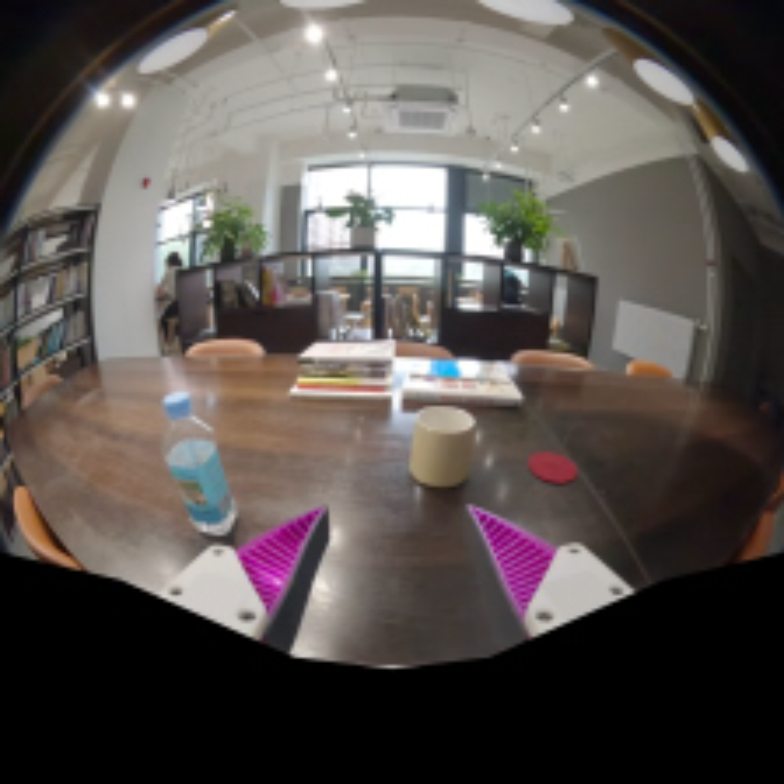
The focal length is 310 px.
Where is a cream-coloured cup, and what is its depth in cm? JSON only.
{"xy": [442, 446], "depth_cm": 38.5}
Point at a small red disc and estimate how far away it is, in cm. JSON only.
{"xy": [558, 467], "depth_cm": 44.1}
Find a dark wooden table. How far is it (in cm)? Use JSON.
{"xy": [351, 474], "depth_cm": 43.6}
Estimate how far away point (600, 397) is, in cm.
74.5
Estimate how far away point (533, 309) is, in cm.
191.5
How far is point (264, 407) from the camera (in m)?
0.637
